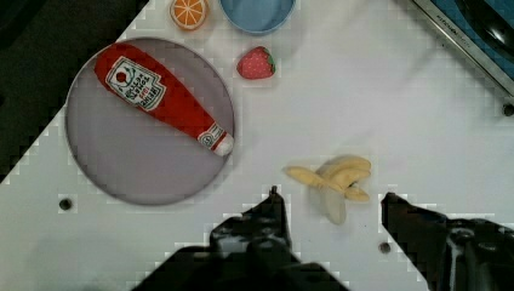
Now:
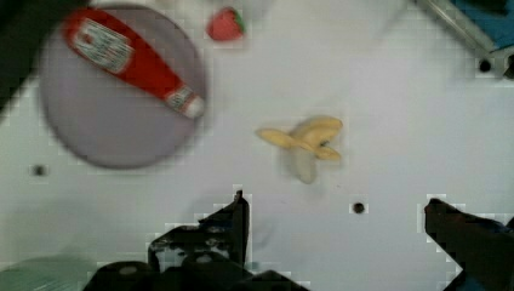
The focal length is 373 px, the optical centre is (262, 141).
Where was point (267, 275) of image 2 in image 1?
on the gripper
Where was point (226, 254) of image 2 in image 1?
on the gripper
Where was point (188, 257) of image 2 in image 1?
on the gripper
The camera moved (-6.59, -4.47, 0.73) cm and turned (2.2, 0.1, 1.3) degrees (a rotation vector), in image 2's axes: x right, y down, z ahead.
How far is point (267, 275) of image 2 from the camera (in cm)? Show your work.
In image 1: it moves with the camera, so can't triangulate
Depth by eye ≈ 8.6 cm
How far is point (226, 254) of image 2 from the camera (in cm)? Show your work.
In image 1: it moves with the camera, so can't triangulate
Depth by eye ≈ 10.8 cm
